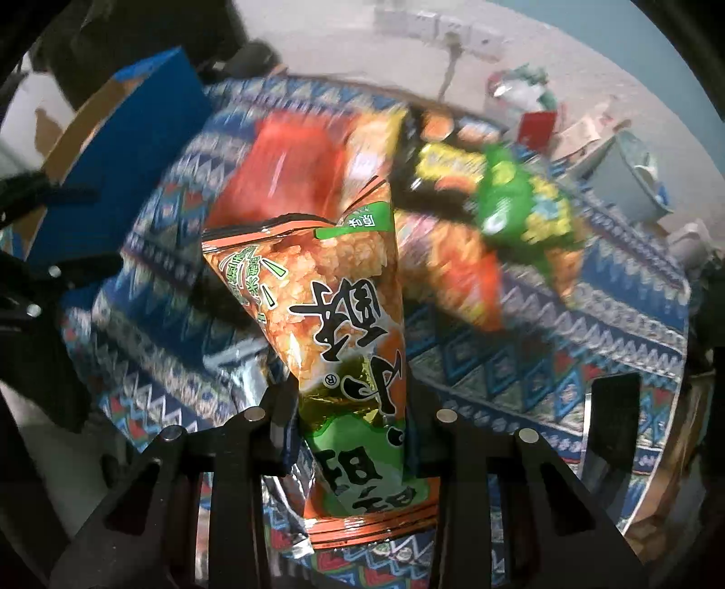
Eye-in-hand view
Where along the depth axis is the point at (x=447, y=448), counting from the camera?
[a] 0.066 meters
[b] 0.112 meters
a
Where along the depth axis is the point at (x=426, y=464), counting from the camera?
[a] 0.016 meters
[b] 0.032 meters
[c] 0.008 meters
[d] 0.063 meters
d
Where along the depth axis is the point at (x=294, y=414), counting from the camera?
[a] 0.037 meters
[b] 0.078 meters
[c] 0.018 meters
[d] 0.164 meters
b
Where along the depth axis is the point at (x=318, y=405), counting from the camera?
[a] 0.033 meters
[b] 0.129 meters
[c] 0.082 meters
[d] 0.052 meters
c
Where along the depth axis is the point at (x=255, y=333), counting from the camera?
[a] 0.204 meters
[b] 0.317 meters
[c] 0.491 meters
a
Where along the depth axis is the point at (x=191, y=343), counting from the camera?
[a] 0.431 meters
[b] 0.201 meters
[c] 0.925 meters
b
